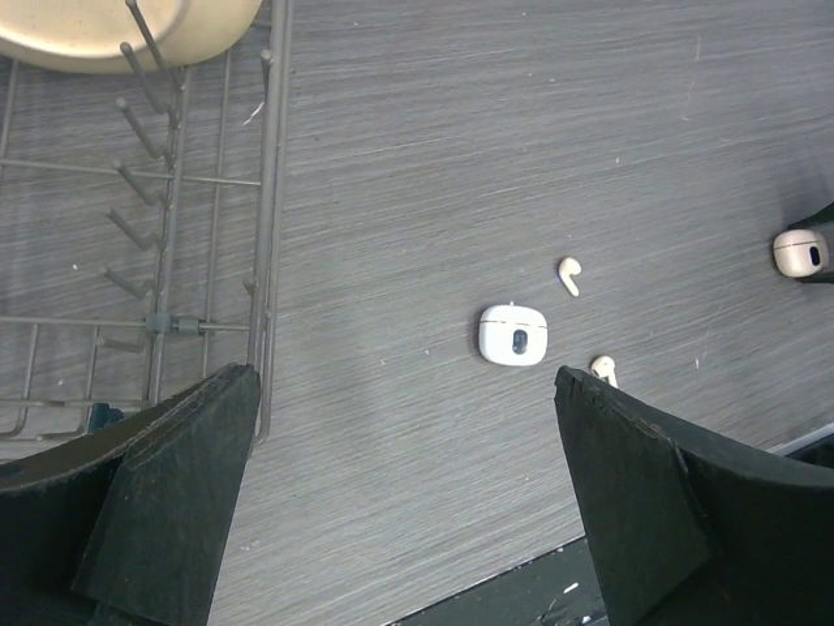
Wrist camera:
Input: Left or right of the gripper: the white earbud at 568,268?
Output: Right.
Input: Need the left-right offset of the white charging case at 511,331 wrt the fingertips.
Output: Right by 73 mm.
Input: If we only count the gripper's forward direction, how far is the white charging case at 511,331 from the fingertips?
Output: 149 mm.
Input: would 500 mm of forward travel leave the gripper short of the white earbud at 568,268
True or false?
Output: False.
